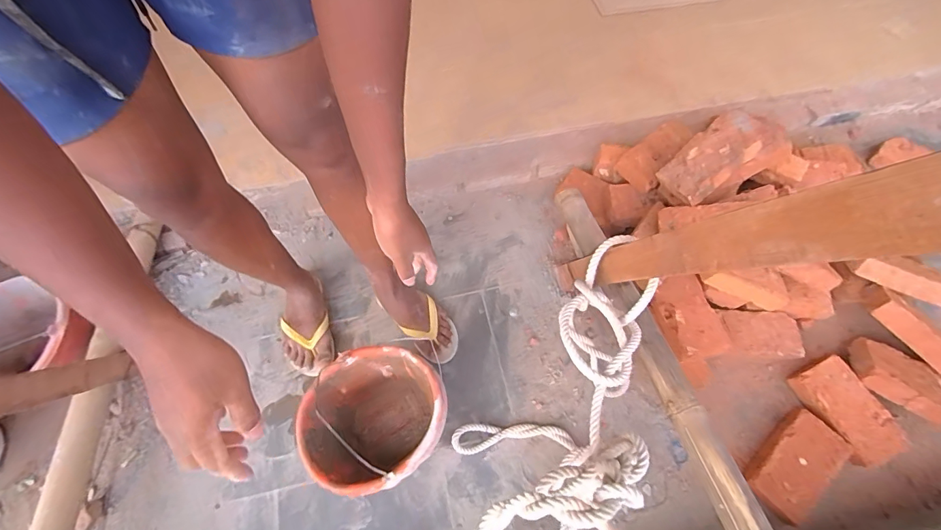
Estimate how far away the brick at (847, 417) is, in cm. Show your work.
Endpoints: (811, 365), (890, 459)
Actual span ≈ 24.6 cm
Apparent span = √((890 - 811)² + (459 - 365)²) = 123 px
Focal length ≈ 420 px
Distance = focal length × actual span / apparent span = 420 × 24.6 / 123 = 84.0 cm
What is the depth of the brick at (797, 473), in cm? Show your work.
Endpoints: (825, 424), (765, 505)
Actual span ≈ 19.3 cm
Apparent span = √((825 - 765)² + (505 - 424)²) = 101 px
Distance = focal length × actual span / apparent span = 420 × 19.3 / 101 = 80.3 cm
